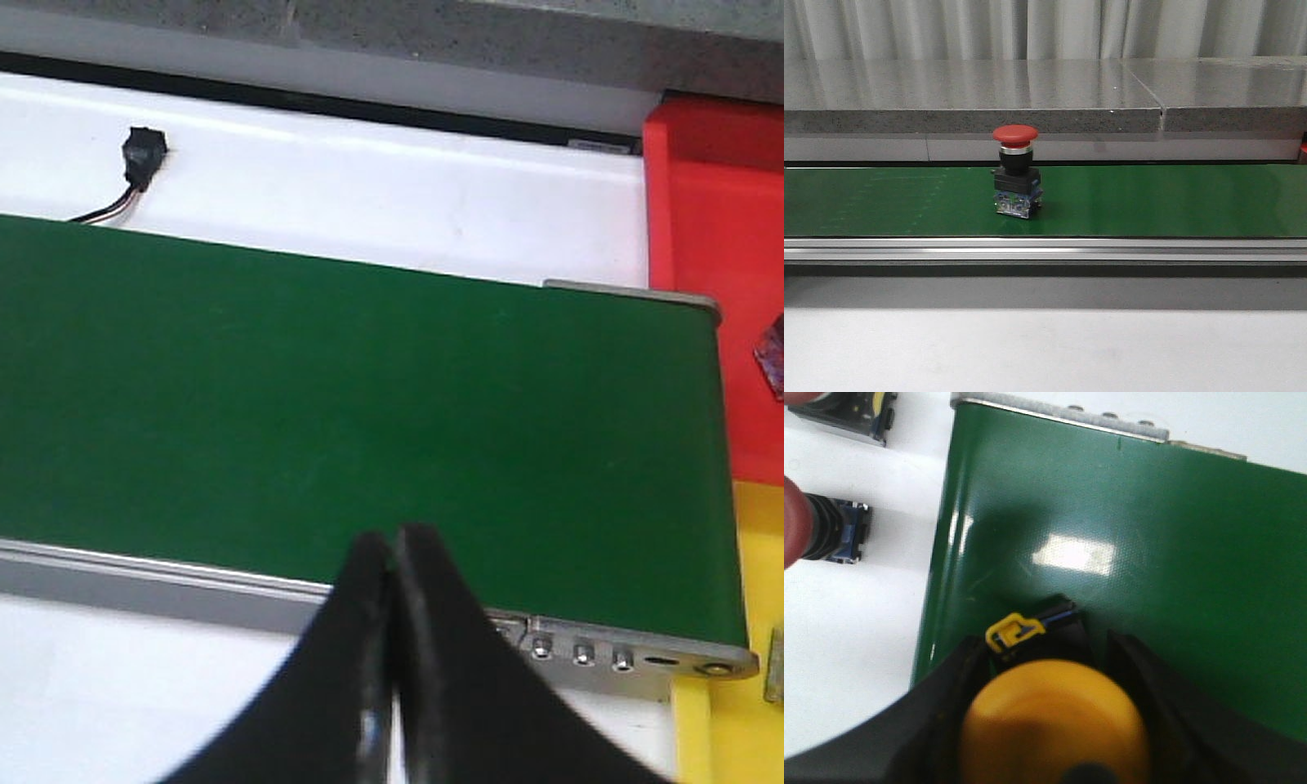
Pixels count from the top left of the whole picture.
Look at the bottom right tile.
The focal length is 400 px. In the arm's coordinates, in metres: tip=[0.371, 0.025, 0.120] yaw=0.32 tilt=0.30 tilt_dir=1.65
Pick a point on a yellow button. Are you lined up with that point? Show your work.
Yellow button: at (1054, 718)
Spot straight below the gripper: (1045, 685)
Offset right in the picture ≈ -0.002 m
Offset up in the picture ≈ 0.005 m (measured in the arm's xy plane; from this camera angle, the point appears below the landing spot)
Picture right, in the arm's axes = (cos(yaw), sin(yaw)) = (cos(0.32), sin(0.32)) = (0.949, 0.315)
Picture up, in the arm's axes = (-sin(yaw), cos(yaw)) = (-0.315, 0.949)
Move = offset right × picture right + offset up × picture up = -0.002 × (0.949, 0.315) + 0.005 × (-0.315, 0.949) = (-0.003, 0.004) m
New position = tip + move = (0.371, 0.025) + (-0.003, 0.004) = (0.368, 0.029) m
Length of the move = √((-0.003)² + 0.004²) = 0.005 m
Lined up (within 0.02 m)? 0.005 < 0.02, so yes
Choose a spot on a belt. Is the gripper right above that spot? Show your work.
Belt: at (1152, 555)
Spot straight below the gripper: (1045, 685)
Offset right in the picture ≈ 0.043 m
Offset up in the picture ≈ 0.038 m
Picture right, in the arm's axes = (cos(yaw), sin(yaw)) = (cos(0.32), sin(0.32)) = (0.949, 0.315)
Picture up, in the arm's axes = (-sin(yaw), cos(yaw)) = (-0.315, 0.949)
Move = offset right × picture right + offset up × picture up = 0.043 × (0.949, 0.315) + 0.038 × (-0.315, 0.949) = (0.029, 0.050) m
New position = tip + move = (0.371, 0.025) + (0.029, 0.050) = (0.400, 0.075) m
Length of the move = √(0.029² + 0.050²) = 0.058 m
Lined up (within 0.02 m)? 0.058 ≥ 0.02, so no
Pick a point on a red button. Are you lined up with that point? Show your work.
Red button: at (820, 530)
Spot straight below the gripper: (1045, 685)
Offset right in the picture ≈ -0.086 m
Offset up in the picture ≈ 0.042 m
Picture right, in the arm's axes = (cos(yaw), sin(yaw)) = (cos(0.32), sin(0.32)) = (0.949, 0.315)
Picture up, in the arm's axes = (-sin(yaw), cos(yaw)) = (-0.315, 0.949)
Move = offset right × picture right + offset up × picture up = -0.086 × (0.949, 0.315) + 0.042 × (-0.315, 0.949) = (-0.095, 0.013) m
New position = tip + move = (0.371, 0.025) + (-0.095, 0.013) = (0.276, 0.038) m
Length of the move = √((-0.095)² + 0.013²) = 0.096 m
Lined up (within 0.02 m)? 0.096 ≥ 0.02, so no
